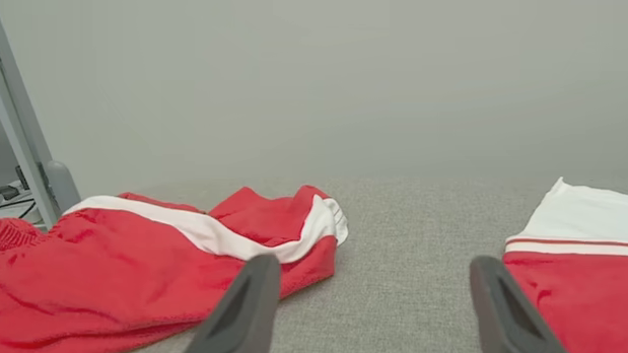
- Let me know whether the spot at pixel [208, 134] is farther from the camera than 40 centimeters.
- Yes.
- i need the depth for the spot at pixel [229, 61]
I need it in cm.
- About 76.6 centimeters.
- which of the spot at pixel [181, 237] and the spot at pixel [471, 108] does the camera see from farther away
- The spot at pixel [471, 108].
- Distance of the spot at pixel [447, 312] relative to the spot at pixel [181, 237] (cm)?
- About 18.3 centimeters.
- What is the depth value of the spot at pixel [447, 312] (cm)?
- About 25.8 centimeters.
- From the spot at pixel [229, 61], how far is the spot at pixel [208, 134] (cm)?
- About 12.8 centimeters.
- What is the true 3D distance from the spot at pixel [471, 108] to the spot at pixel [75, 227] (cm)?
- About 52.3 centimeters.
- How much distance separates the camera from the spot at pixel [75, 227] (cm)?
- About 34.7 centimeters.
